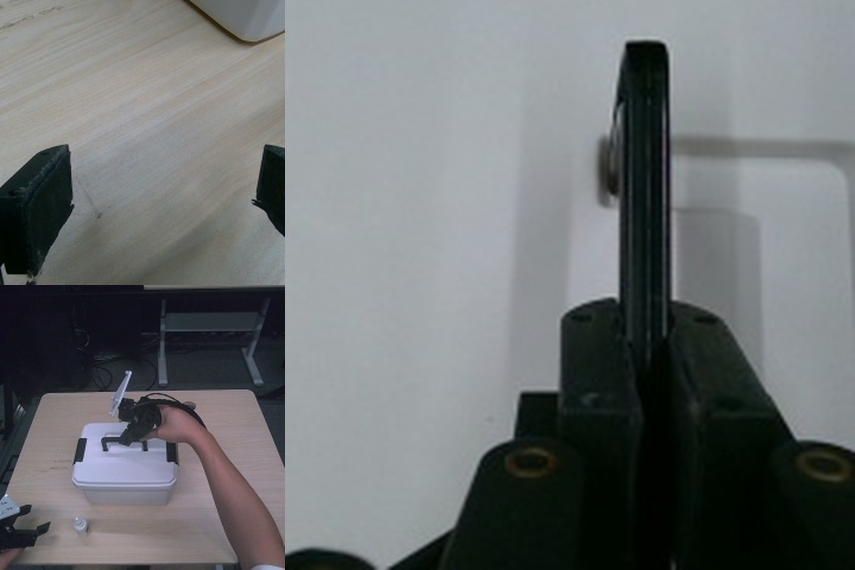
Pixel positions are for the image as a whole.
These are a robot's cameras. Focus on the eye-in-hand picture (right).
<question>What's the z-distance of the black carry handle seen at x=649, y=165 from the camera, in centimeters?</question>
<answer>About 10.9 cm from the camera.</answer>
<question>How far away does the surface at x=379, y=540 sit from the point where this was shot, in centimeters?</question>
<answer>Approximately 11.7 cm.</answer>
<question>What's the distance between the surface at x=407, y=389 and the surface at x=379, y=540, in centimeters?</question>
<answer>roughly 2.8 cm</answer>
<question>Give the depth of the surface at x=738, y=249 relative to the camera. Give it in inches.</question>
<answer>About 6.0 in.</answer>
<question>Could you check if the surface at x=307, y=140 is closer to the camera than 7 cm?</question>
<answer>No.</answer>
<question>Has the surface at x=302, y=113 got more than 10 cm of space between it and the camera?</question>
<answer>Yes.</answer>
